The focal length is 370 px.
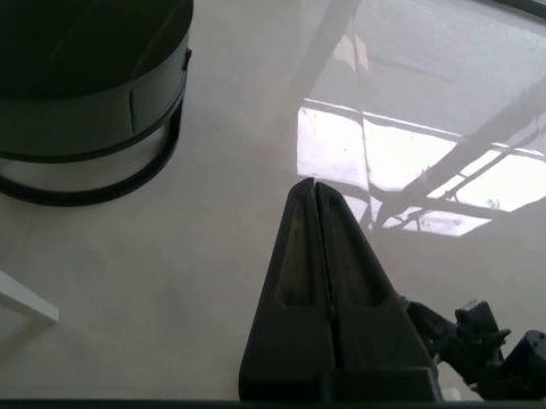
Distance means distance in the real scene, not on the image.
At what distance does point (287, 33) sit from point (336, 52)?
159 millimetres

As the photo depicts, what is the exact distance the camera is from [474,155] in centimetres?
111.7

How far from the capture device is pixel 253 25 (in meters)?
1.084

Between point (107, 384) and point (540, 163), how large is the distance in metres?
1.367

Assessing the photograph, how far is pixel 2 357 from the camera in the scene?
68.4cm

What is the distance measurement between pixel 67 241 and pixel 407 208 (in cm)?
82.3

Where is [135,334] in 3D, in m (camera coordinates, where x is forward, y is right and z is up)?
(0.749, -0.277, -0.263)

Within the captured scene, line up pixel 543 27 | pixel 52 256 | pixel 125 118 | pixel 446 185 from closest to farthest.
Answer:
pixel 125 118 < pixel 52 256 < pixel 446 185 < pixel 543 27

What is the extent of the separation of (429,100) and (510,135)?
0.305 m

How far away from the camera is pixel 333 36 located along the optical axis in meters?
1.149

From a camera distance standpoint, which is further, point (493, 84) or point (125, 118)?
point (493, 84)

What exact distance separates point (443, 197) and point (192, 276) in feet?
2.338

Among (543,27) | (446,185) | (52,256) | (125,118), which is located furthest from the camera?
(543,27)

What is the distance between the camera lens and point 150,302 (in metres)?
0.779

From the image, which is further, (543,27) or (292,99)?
(543,27)

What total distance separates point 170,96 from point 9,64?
0.213 metres

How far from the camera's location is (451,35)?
129.7 cm

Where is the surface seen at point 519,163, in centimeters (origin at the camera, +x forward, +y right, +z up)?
(115.2, 78.5, 13.3)

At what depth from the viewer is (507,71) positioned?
4.287ft

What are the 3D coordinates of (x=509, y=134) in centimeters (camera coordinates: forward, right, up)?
(118.8, 77.4, 23.0)

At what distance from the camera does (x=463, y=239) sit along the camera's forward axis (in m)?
0.997

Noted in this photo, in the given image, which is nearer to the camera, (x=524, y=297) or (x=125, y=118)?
(x=125, y=118)

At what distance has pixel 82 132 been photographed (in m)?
0.548
